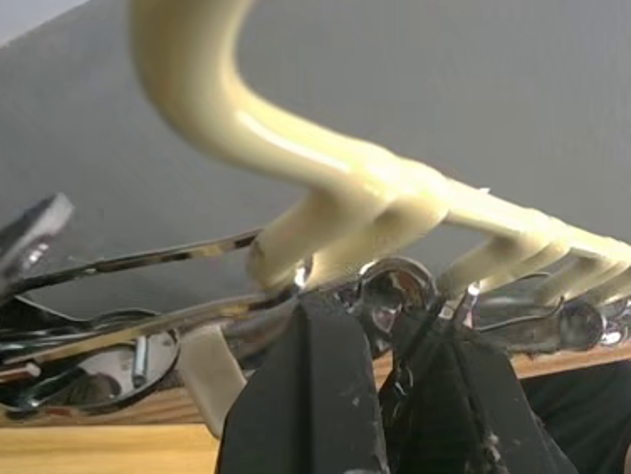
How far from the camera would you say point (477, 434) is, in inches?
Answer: 2.6in
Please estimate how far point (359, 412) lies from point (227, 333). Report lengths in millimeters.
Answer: 35mm
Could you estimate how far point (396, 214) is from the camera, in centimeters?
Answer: 8.1cm
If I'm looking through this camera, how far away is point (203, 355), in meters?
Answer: 0.097m
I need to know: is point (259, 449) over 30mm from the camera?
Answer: Yep
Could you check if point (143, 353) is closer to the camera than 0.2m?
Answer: Yep
